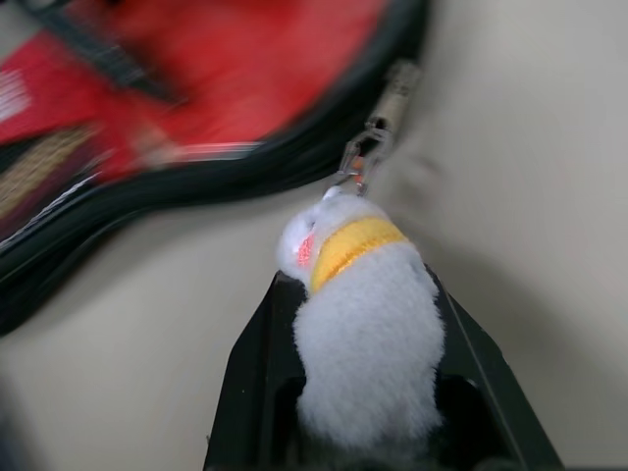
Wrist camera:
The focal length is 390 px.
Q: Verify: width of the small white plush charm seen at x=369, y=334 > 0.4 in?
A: Yep.
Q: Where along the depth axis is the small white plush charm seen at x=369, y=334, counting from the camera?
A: 5.9 cm.
